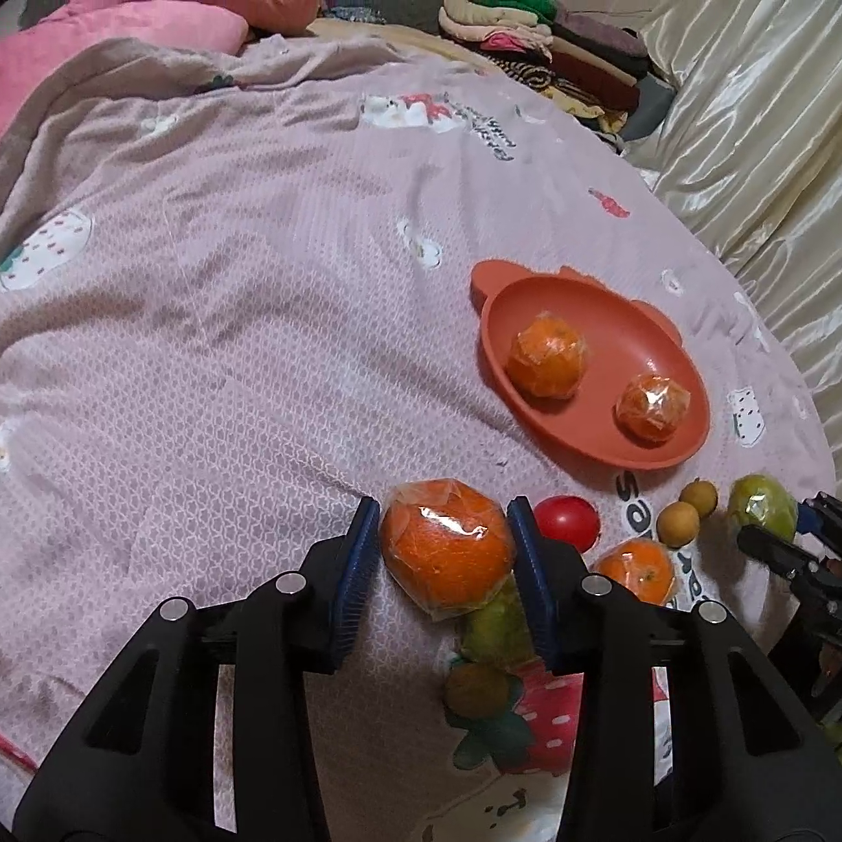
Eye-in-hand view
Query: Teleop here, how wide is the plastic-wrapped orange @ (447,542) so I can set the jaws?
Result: 0.035 meters
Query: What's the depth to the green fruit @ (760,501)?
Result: 0.159 meters
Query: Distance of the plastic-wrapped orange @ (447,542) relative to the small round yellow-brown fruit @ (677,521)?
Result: 0.156 meters
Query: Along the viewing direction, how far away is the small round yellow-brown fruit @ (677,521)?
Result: 0.186 meters
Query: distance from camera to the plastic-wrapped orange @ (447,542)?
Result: 0.100 meters
